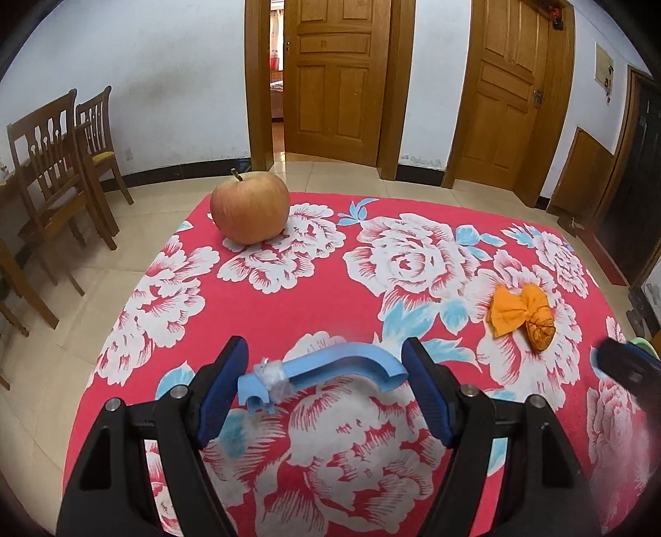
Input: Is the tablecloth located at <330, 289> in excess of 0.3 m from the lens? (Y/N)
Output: N.
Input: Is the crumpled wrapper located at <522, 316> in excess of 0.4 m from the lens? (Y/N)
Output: N.
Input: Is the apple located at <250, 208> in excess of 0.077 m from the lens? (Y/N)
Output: Y.
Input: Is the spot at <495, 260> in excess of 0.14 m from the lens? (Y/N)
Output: Y.
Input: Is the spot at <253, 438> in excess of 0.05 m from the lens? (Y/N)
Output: Y.
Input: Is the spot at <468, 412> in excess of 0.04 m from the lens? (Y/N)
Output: Y.
